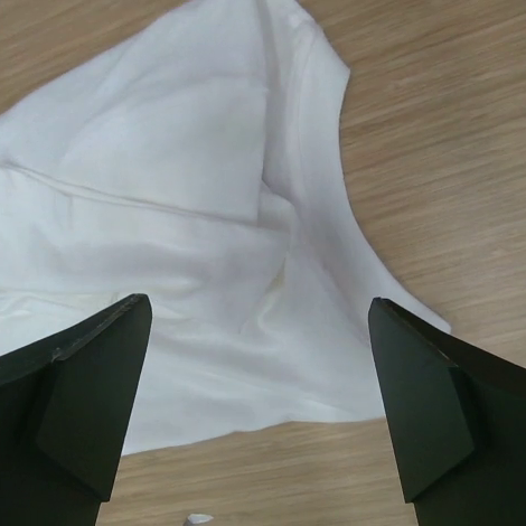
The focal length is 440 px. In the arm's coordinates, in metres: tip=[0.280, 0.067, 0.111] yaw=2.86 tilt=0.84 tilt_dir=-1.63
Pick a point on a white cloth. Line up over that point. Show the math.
White cloth: pixel (171, 172)
Where the gripper would land: (302, 279)
Error right in the picture ≈ -0.076 m
Error up in the picture ≈ 0.060 m
Picture right, in the arm's axes = (cos(yaw), sin(yaw)) = (cos(2.86), sin(2.86)) = (-0.961, 0.278)
Picture up, in the arm's axes = (-sin(yaw), cos(yaw)) = (-0.278, -0.961)
Move = error right · picture right + error up · picture up = -0.076 · (-0.961, 0.278) + 0.060 · (-0.278, -0.961) = (0.056, -0.079) m
New position = tip + move = (0.280, 0.067) + (0.056, -0.079) = (0.336, -0.012) m
Length of the move = √(0.056² + (-0.079)²) = 0.097 m
Lined up before moving (within 0.02 m)? 0.097 ≥ 0.02, so no
